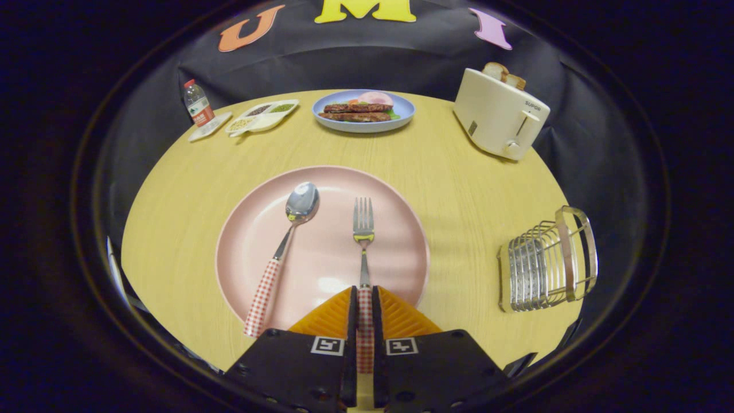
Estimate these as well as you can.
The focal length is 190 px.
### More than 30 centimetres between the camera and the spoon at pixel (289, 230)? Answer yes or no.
no

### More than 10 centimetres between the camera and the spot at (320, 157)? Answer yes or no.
yes

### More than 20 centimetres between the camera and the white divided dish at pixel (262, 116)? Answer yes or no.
yes

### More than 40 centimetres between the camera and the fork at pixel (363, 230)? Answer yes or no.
no

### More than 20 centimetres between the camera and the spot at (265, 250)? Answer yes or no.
no

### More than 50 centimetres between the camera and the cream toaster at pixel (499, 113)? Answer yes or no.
no

